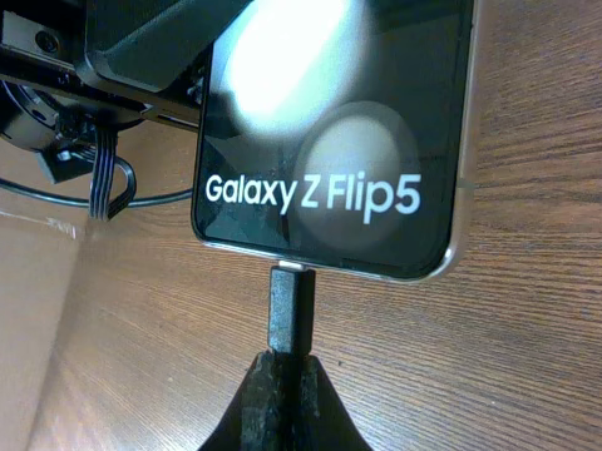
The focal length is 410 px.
**What does the arm have to do, in the gripper's frame, to bring its fingertips to the phone? I need it in cm. Return JSON. Count right and down and forward as positive.**
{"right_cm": 0.9, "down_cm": -4.7, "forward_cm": 1.1}

